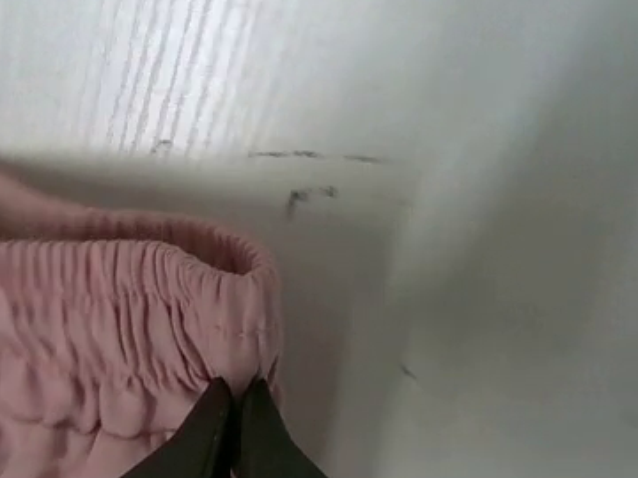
sensor-to-elastic waistband @ (112, 298) distance: 17.2 cm
dist point (197, 418) to the elastic waistband @ (112, 298): 6.8 cm
point (539, 39) distance to camera: 16.0 cm
point (571, 167) distance from viewpoint: 16.7 cm
point (621, 383) camera depth: 18.0 cm
point-to-point distance point (119, 282)–point (408, 87): 8.4 cm
